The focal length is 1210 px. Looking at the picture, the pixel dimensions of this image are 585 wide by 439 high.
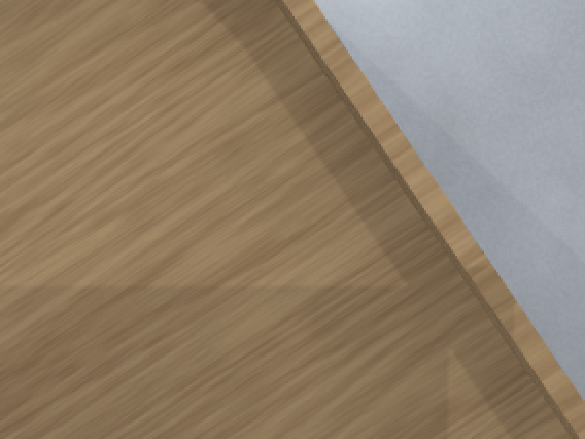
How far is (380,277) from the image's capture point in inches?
10.41

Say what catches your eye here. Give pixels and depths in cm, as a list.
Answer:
- bin (110, 316): 26.6 cm

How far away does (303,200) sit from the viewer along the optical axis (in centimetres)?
26.2

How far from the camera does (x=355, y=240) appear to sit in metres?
0.263

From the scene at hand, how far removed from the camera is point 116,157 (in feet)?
0.858

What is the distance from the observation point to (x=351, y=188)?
26.2 centimetres

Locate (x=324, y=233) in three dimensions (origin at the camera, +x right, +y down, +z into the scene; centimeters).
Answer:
(0.7, 0.3, 26.3)

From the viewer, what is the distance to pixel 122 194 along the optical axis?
10.34 inches

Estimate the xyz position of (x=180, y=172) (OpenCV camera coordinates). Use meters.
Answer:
(-0.024, -0.010, 0.262)

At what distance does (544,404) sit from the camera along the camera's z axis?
0.878 feet

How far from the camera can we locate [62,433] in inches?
10.59
